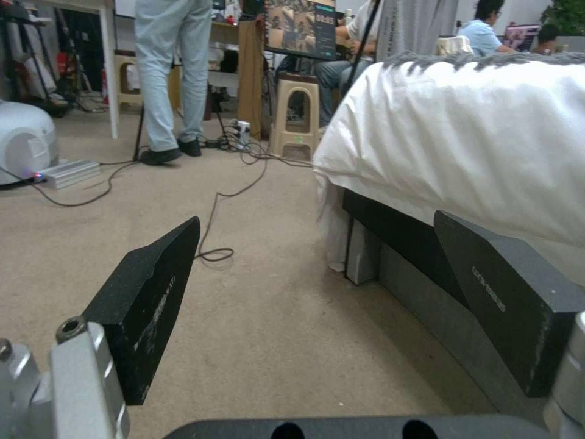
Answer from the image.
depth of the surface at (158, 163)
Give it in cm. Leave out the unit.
178.3
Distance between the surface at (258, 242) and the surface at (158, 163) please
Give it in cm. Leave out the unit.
100.7
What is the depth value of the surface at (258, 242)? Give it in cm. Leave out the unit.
111.1
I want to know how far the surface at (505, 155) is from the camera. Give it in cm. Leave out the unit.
44.9
